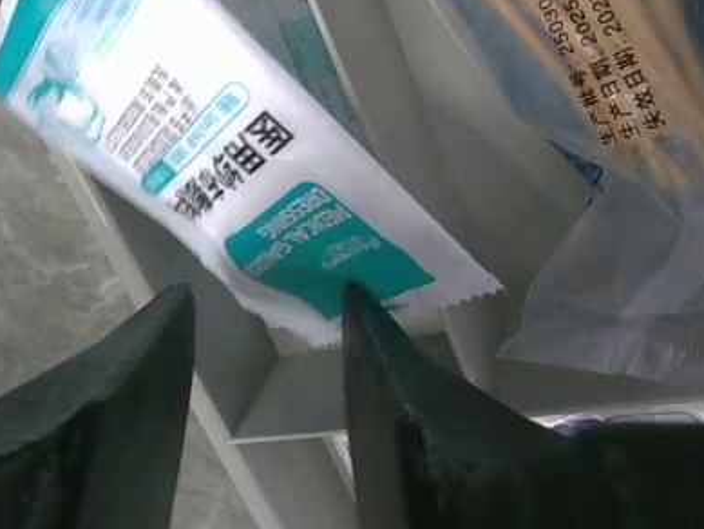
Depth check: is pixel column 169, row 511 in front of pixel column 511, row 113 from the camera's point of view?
Yes.
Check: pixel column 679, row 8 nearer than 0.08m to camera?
No.
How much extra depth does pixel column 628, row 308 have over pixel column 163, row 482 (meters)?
0.030m.
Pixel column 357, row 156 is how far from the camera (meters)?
0.116m.
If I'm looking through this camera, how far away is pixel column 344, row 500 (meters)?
0.228m.
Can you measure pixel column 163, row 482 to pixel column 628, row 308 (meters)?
0.092m.
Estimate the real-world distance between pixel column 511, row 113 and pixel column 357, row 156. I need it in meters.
0.052m.
